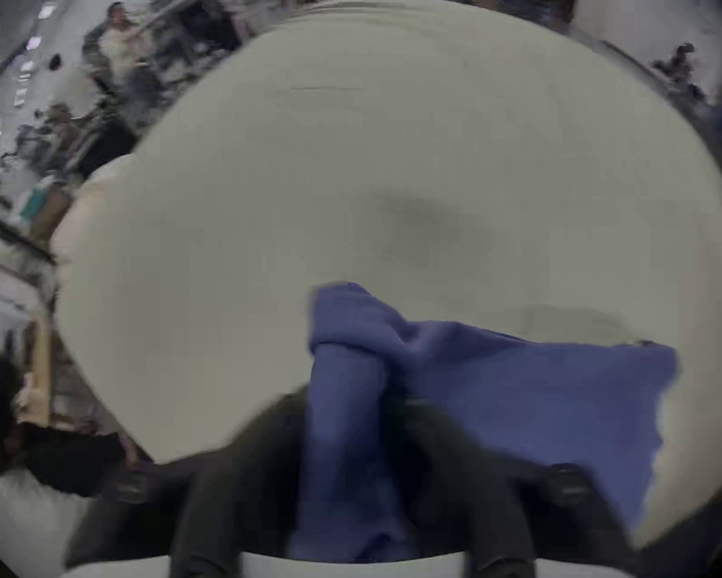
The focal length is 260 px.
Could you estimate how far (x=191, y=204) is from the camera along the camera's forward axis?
25.7 cm

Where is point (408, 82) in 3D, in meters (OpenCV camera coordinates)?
(0.075, -0.300, 0.289)

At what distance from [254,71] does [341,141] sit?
33.8 cm

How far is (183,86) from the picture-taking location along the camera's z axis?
140.2 cm

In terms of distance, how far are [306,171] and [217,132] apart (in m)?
0.195

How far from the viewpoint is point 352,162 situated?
0.820 ft

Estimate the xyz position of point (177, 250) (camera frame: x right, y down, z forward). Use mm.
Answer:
(-209, -41, 242)

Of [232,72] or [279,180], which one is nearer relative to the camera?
[279,180]

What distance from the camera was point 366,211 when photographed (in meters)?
0.234

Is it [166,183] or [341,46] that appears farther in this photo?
[341,46]

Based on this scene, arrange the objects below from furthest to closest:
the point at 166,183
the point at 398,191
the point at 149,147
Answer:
the point at 149,147 > the point at 166,183 > the point at 398,191

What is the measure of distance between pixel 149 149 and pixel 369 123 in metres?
0.427

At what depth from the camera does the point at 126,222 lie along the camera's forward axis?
270 mm

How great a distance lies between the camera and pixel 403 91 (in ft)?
0.924

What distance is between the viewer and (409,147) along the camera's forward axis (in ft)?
0.825

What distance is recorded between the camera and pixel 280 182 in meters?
0.252

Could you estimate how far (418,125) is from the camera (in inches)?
10.25

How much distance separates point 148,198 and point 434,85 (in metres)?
0.457

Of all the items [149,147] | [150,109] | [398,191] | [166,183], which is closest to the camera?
[398,191]

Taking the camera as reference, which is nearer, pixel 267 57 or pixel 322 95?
pixel 322 95

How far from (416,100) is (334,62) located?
0.194m

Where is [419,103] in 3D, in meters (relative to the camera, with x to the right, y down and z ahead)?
(0.080, -0.242, 0.273)

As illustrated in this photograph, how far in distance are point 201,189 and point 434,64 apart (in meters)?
0.413
